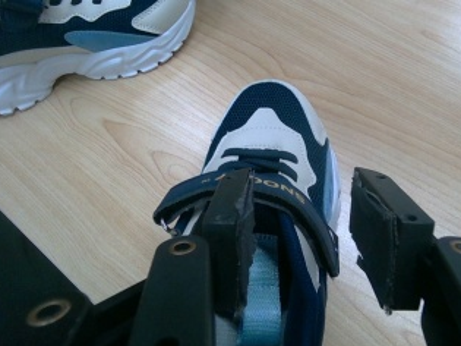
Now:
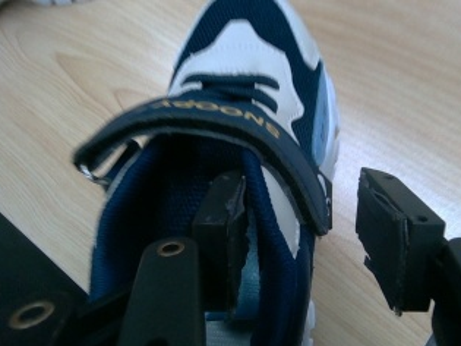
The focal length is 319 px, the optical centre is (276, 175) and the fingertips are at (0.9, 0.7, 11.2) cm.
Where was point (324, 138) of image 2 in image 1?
[331, 200]
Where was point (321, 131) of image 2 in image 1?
[329, 195]
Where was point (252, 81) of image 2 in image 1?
[277, 156]
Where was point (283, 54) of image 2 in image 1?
[299, 135]
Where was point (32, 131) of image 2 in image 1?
[78, 184]
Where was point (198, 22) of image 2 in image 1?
[232, 107]
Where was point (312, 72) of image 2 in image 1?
[321, 148]
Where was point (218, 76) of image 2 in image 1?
[250, 150]
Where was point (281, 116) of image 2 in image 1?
[300, 184]
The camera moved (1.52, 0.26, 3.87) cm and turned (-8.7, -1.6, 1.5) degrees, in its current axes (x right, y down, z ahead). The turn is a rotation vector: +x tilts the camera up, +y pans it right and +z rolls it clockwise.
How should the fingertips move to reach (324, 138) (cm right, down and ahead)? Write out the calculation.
In image 1: (331, 200)
Lens distortion: small, but the shift is too small to rely on once the turn is undone
Estimated depth ≈ 14.7 cm
Right of the camera = (x - centre x) × depth / focal length = (324 - 276) × 14.7 / 319 = 2.2 cm
Down from the camera = (y - centre y) × depth / focal length = (138 - 175) × 14.7 / 319 = -1.7 cm
Offset = (right, down, depth) - fingertips = (2.2, -1.7, 14.7) - (0.9, 0.7, 11.2) = (1.3, -2.4, 3.5) cm
Between the fingers? no
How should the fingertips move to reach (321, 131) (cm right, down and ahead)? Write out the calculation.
In image 1: (329, 195)
Lens distortion: small, but the shift is too small to rely on once the turn is undone
Estimated depth ≈ 14.4 cm
Right of the camera = (x - centre x) × depth / focal length = (321 - 276) × 14.4 / 319 = 2.0 cm
Down from the camera = (y - centre y) × depth / focal length = (131 - 175) × 14.4 / 319 = -2.0 cm
Offset = (right, down, depth) - fingertips = (2.0, -2.0, 14.4) - (0.9, 0.7, 11.2) = (1.1, -2.7, 3.2) cm
Between the fingers? no
